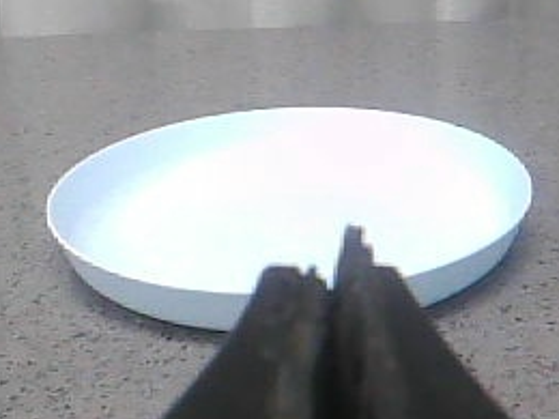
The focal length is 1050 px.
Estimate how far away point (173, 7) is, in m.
0.762
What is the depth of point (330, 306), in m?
0.117
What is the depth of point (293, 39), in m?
0.718
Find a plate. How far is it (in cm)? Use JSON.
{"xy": [173, 218], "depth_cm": 42.5}
